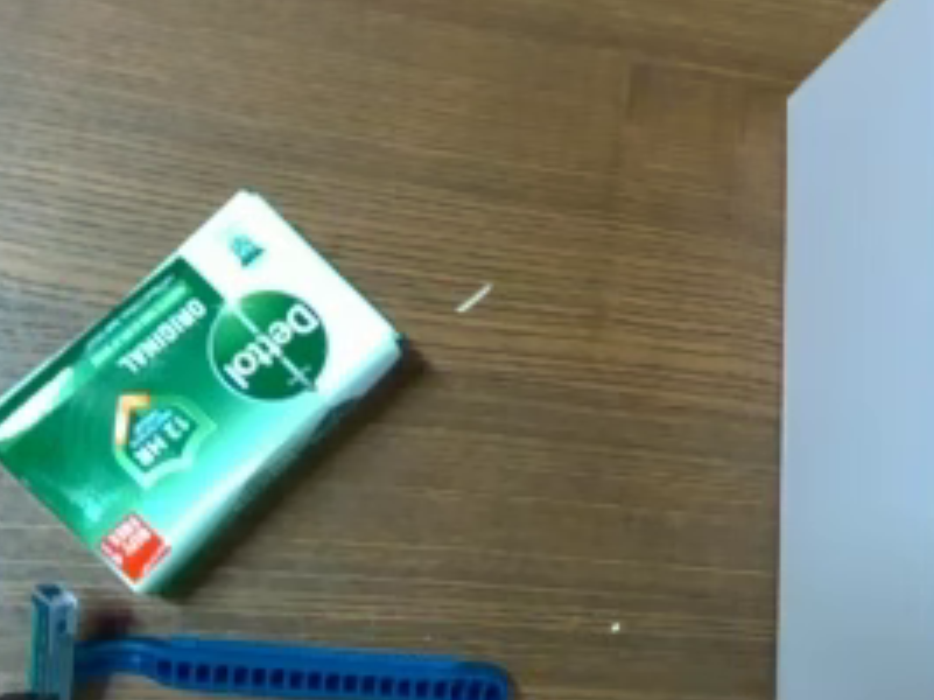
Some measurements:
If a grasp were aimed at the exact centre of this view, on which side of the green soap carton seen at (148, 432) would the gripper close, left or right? right
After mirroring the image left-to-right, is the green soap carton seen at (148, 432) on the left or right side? right
